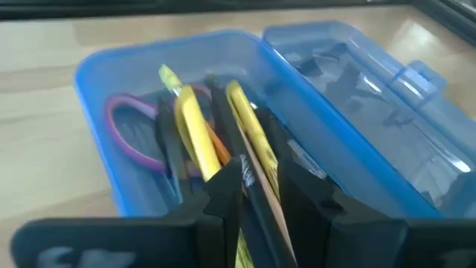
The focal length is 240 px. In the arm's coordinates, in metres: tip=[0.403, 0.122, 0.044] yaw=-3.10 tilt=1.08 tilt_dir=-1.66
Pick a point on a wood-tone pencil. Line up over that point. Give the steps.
Wood-tone pencil: at (272, 200)
Spot straight below the gripper: (246, 198)
Error right in the image: about 0.014 m
Error up in the image: about 0.000 m
Image right, in the arm's axes = (cos(yaw), sin(yaw)) = (cos(-3.10), sin(-3.10)) = (-0.999, -0.042)
Image up, in the arm's axes = (-sin(yaw), cos(yaw)) = (0.042, -0.999)
Move = error right * image right + error up * image up = 0.014 * (-0.999, -0.042) + 0.000 * (0.042, -0.999) = (-0.014, -0.001) m
New position = tip + move = (0.403, 0.122) + (-0.014, -0.001) = (0.389, 0.121) m
Distance to move = sqrt((-0.014)^2 + (-0.001)^2) = 0.014 m
Lined up to begin with (within 0.02 m)? 0.014 < 0.02, so yes
